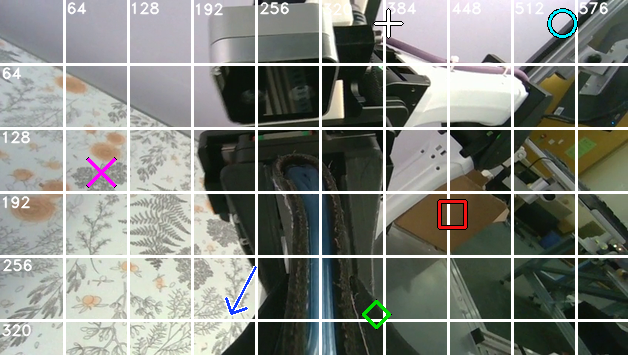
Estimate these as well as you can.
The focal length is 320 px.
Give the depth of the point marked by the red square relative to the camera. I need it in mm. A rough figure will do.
Approx. 886mm

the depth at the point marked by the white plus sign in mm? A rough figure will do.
Approx. 621mm

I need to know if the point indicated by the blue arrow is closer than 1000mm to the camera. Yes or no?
Yes

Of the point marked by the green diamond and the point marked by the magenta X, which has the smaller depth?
The point marked by the green diamond

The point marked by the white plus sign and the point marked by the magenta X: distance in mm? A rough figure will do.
Approx. 568mm

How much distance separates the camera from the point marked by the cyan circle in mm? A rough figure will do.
Approx. 631mm

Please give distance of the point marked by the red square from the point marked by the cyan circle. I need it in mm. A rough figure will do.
Approx. 497mm

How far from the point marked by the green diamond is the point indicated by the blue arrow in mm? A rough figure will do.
Approx. 431mm

